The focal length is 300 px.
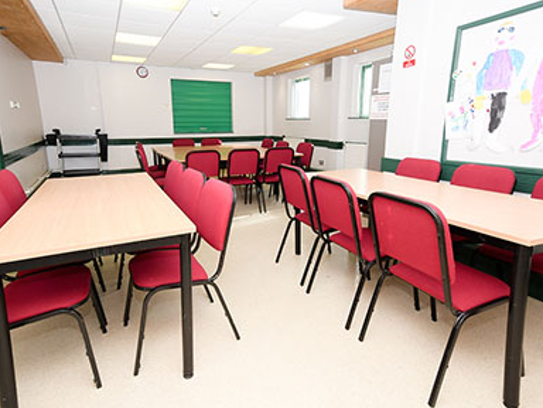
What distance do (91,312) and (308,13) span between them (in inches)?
154

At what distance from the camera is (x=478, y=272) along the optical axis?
5.53 feet

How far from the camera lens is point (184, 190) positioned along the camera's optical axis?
217 centimetres

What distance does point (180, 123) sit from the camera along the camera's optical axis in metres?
7.51

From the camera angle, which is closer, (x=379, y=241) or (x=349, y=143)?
(x=379, y=241)

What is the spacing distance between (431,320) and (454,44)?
240cm

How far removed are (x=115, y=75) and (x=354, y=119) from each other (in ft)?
17.7

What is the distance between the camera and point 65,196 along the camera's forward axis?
1.99 metres

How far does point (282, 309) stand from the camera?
2141mm

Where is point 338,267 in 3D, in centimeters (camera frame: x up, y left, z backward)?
(-55, -59, -280)

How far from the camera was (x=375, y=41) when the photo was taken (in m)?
4.78

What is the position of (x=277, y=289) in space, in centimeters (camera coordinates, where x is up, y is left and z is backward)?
(-65, -4, -239)

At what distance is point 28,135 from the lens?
509 centimetres

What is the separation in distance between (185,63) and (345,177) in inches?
218

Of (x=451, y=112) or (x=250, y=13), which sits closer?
(x=451, y=112)

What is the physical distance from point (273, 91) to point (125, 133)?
4043 millimetres

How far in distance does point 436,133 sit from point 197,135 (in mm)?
6052

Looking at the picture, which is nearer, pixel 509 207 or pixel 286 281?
pixel 509 207

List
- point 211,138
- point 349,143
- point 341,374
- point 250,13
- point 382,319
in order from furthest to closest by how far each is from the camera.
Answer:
1. point 211,138
2. point 349,143
3. point 250,13
4. point 382,319
5. point 341,374

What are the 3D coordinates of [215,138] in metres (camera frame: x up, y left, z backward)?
(1.70, 1.45, -7.54)

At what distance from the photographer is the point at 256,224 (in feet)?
12.6

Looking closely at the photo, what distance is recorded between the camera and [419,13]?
2.97 meters

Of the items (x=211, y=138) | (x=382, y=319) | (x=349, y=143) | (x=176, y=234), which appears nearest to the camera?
(x=176, y=234)
